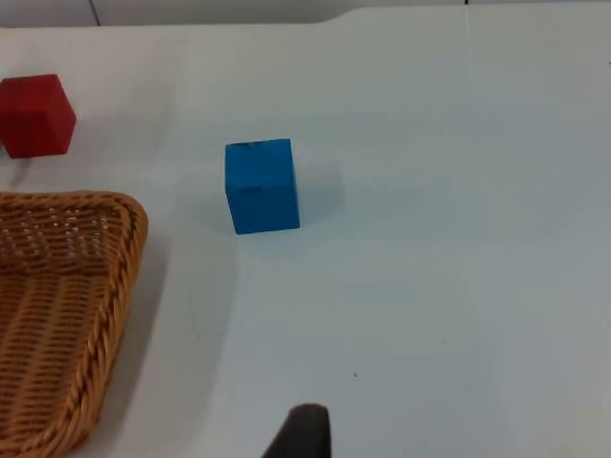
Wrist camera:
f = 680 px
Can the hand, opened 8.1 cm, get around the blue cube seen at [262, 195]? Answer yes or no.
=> Yes.
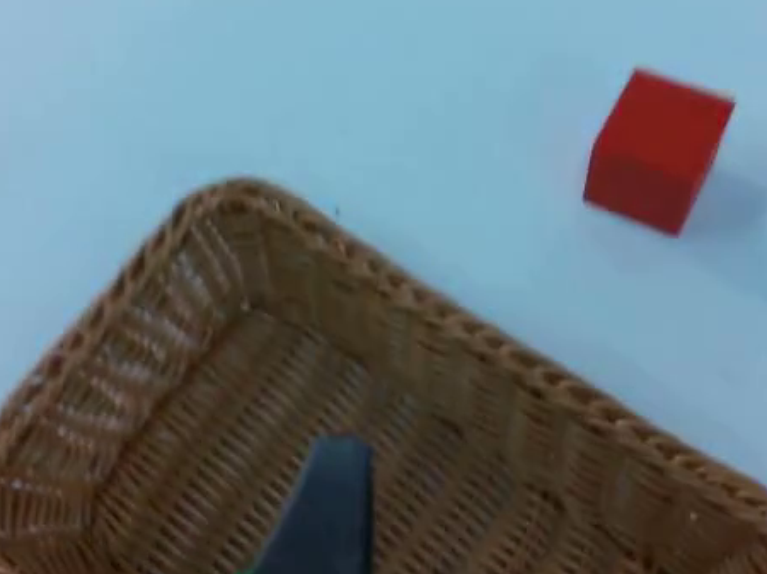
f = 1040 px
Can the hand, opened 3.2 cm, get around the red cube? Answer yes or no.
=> No.
